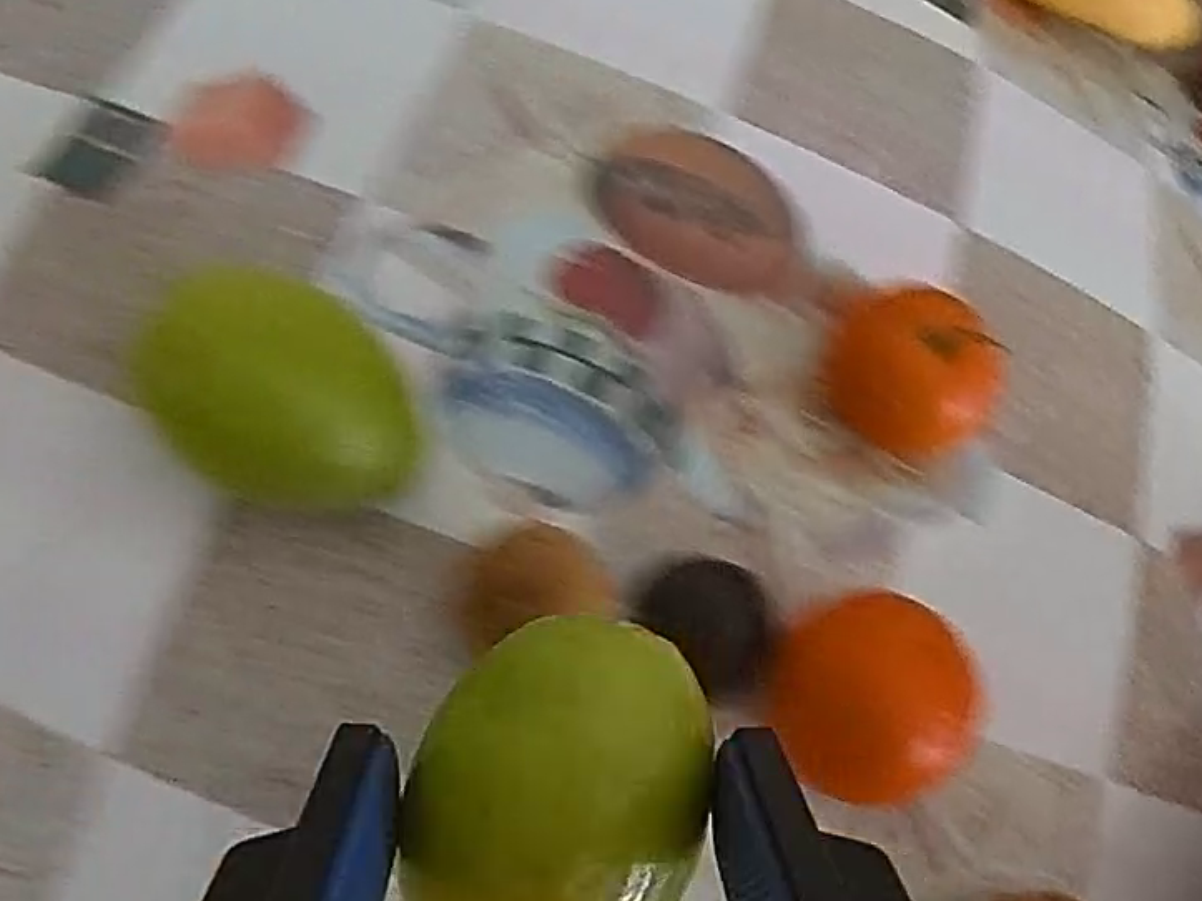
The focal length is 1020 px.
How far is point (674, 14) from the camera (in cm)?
24.2
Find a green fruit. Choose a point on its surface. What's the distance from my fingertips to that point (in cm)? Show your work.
Where the fingertips would meet: at (541, 748), depth ≈ 13.1 cm
Green fruit: at (261, 381), depth ≈ 15.8 cm
Forward = object depth − fingertip depth = 15.8 − 13.1 = 2.7 cm
Right of the fingertips ≈ -4.5 cm
Down from the fingertips ≈ -5.1 cm
Distance = √(forward² + right² + down²) = √(2.7² + (-4.5)² + (-5.1)²) = 7.3 cm
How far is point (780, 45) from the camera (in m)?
0.246
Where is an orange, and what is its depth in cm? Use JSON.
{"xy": [871, 695], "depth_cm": 16.3}
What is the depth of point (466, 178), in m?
0.215
